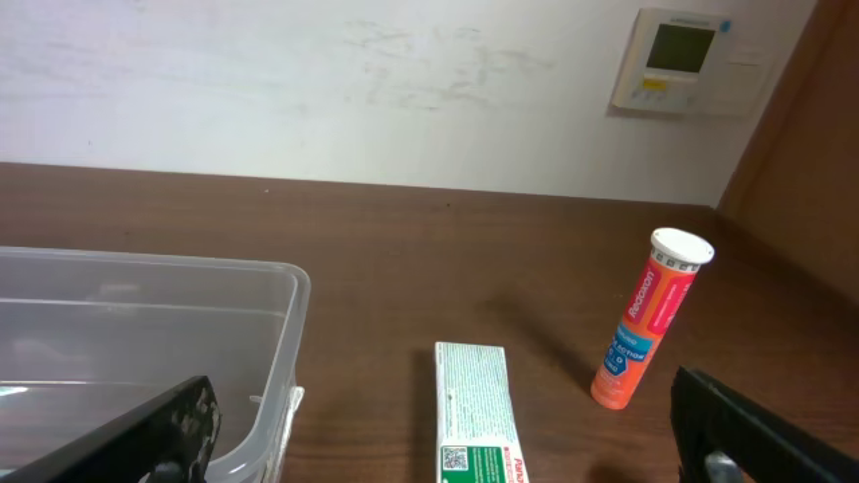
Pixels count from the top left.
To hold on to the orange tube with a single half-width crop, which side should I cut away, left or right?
Left.
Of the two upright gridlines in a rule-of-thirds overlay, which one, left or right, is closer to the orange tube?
Right.
